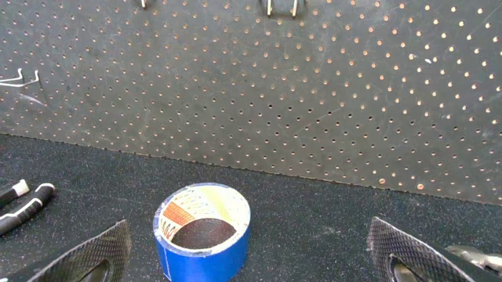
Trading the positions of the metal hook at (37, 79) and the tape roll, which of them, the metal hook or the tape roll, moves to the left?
The tape roll.
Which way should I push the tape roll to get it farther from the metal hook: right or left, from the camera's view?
Right.
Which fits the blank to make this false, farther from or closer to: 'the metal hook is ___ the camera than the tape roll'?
Closer to.
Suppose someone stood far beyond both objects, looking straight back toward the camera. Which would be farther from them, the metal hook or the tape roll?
The tape roll.
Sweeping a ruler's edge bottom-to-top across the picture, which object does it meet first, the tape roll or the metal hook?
The tape roll.
